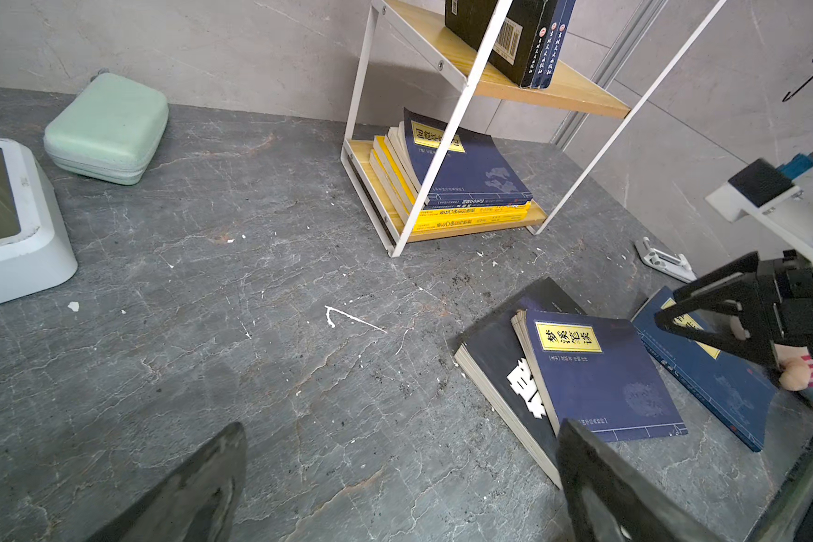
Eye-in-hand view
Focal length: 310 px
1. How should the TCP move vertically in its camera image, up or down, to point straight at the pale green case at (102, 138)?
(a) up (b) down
(a)
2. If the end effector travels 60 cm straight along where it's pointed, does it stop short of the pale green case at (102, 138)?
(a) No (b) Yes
(a)
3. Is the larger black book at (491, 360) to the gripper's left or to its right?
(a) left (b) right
(b)
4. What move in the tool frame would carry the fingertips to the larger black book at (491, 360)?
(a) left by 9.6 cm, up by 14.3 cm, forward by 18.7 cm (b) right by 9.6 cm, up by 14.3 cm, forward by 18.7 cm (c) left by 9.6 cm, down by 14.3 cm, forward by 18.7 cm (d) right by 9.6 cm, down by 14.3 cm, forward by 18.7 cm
(d)
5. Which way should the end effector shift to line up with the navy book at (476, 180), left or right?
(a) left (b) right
(b)
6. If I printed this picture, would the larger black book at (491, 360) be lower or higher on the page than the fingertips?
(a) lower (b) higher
(b)
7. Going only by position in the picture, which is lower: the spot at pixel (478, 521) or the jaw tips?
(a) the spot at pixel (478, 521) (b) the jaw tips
(a)
